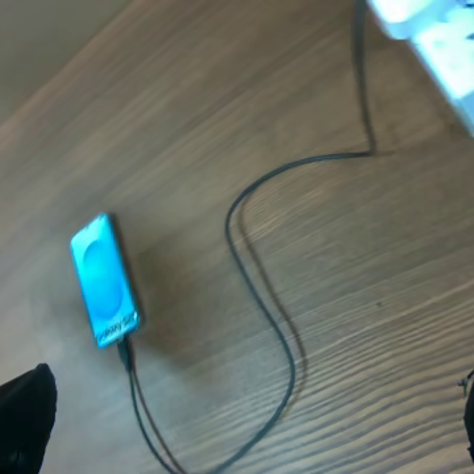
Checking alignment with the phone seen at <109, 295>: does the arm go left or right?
The answer is left.
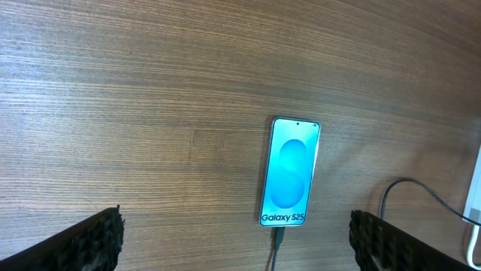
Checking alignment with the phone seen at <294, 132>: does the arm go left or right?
The answer is right.
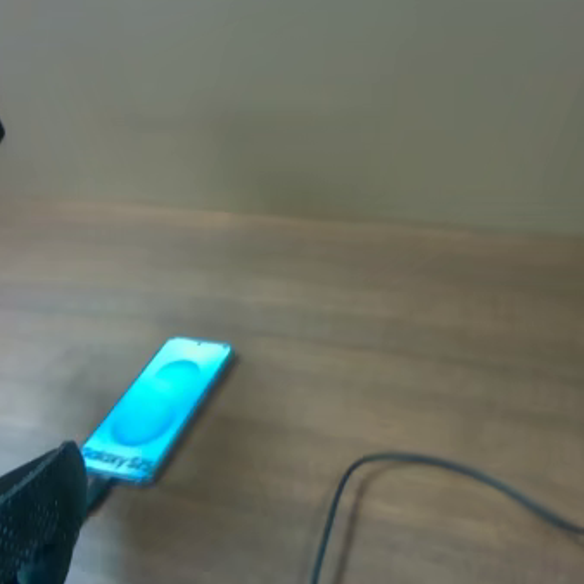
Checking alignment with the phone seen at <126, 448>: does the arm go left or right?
The answer is left.
